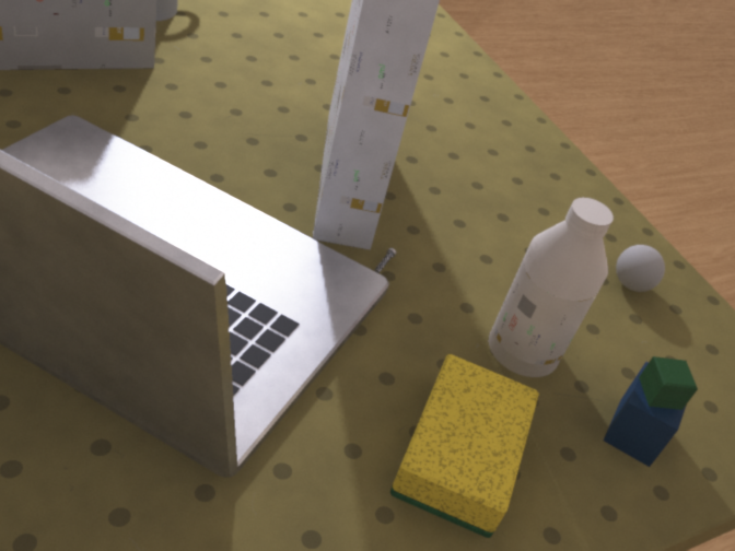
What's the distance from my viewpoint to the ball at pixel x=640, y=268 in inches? 27.6
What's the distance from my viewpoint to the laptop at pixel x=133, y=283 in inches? 14.8
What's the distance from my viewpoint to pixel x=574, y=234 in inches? 21.7
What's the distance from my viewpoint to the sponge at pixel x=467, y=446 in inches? 20.4
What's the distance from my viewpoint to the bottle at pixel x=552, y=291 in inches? 22.2
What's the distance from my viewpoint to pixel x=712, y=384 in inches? 26.0
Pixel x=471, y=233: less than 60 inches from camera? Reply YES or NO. YES
